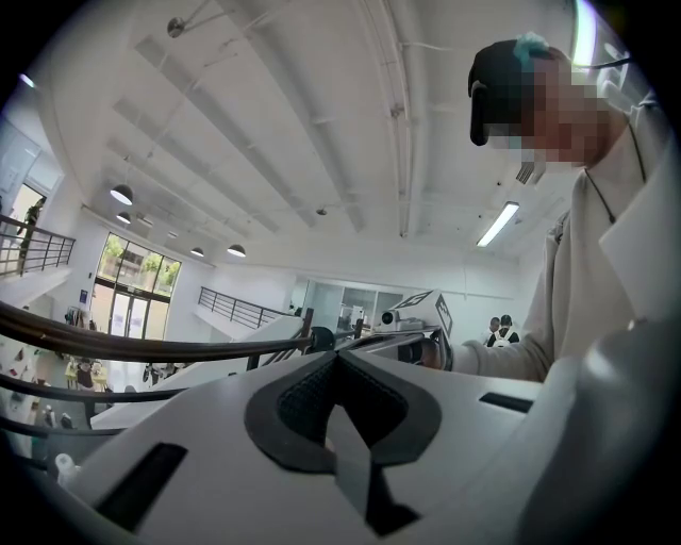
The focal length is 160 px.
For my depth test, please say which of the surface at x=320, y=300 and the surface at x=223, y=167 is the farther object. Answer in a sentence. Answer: Of the surface at x=320, y=300 and the surface at x=223, y=167, the more remote from the camera is the surface at x=320, y=300.
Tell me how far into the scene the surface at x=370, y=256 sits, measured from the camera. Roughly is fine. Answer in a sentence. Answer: The picture puts the surface at x=370, y=256 at a depth of 388 cm.
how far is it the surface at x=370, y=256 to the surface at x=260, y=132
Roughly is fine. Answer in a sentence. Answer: The 3D distance between the surface at x=370, y=256 and the surface at x=260, y=132 comes to 337 cm.
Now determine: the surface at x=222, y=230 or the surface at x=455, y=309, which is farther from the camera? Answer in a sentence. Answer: In this photo, of the surface at x=222, y=230 and the surface at x=455, y=309, the more distant one is the surface at x=222, y=230.
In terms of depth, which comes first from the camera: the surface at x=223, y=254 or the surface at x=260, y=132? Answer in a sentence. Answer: The surface at x=223, y=254 and the surface at x=260, y=132 differ in depth, and the closer of them is the surface at x=260, y=132.
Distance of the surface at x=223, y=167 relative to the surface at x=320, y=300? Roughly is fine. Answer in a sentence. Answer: As the crow flies, the surface at x=320, y=300 to the surface at x=223, y=167 is 482 cm.
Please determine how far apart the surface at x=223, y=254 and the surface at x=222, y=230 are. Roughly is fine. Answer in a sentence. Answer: The Euclidean distance from the surface at x=223, y=254 to the surface at x=222, y=230 measures 140 cm.
